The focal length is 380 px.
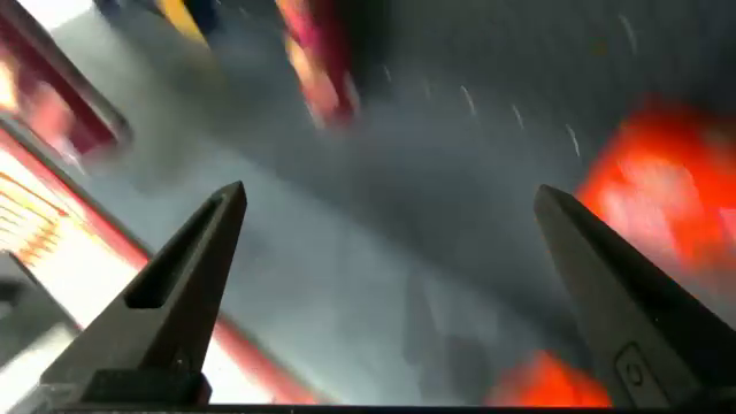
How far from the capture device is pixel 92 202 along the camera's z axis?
0.405 m

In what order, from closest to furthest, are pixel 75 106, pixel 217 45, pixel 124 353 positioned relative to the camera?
pixel 124 353, pixel 75 106, pixel 217 45

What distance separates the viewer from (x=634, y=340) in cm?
7.7

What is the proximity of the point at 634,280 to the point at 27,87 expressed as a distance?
377mm

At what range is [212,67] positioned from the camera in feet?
1.626

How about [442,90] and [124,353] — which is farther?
[442,90]

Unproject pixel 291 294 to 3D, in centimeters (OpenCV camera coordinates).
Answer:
(-6.6, 7.8, 32.9)

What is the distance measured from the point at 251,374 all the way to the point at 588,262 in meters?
0.283

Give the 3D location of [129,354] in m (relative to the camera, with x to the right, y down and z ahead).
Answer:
(-0.042, 0.026, 0.065)

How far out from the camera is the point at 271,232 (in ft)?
1.193

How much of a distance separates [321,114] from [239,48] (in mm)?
187

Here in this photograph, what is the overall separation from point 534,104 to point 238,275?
33.3 cm

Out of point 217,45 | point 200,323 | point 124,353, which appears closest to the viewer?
point 124,353

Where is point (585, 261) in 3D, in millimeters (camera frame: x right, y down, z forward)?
(55, 14, 94)

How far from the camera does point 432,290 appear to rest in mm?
315

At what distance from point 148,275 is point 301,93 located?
404mm

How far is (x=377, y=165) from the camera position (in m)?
0.390

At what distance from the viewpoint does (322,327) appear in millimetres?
311

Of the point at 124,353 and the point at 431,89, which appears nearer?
the point at 124,353

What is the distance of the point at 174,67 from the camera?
0.504m

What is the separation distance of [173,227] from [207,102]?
0.561 feet

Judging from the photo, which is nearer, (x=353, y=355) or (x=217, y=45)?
(x=353, y=355)

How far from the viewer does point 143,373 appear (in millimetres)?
61
